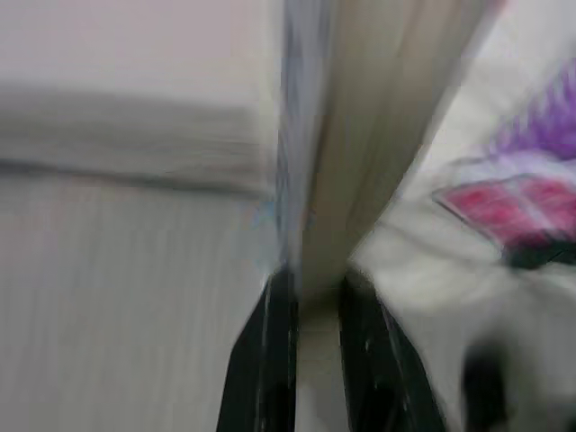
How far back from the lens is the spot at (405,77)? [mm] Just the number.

63

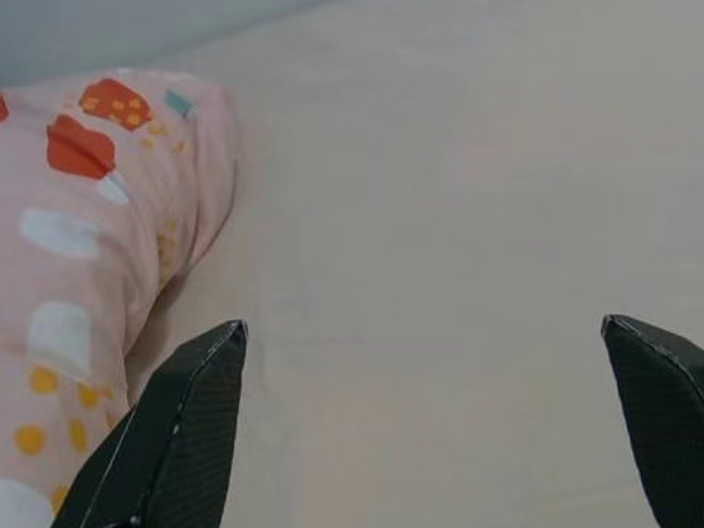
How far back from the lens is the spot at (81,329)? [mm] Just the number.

315

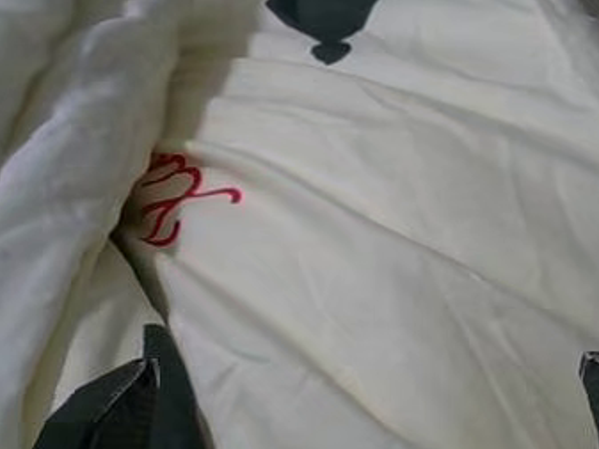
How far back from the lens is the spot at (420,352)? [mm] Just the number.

211

